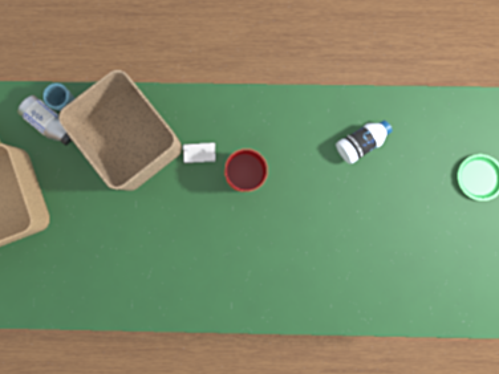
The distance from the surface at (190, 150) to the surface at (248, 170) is 133 mm.
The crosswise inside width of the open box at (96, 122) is 152 mm.
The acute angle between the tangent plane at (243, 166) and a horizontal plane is 0°.
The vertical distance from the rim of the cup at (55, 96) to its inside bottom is 72 mm.
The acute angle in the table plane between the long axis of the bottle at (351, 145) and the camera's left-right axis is 32°.
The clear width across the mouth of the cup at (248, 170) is 80 mm.
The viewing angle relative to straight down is 4°.
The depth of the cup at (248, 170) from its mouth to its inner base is 88 mm.
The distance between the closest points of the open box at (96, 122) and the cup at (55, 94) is 27 mm.
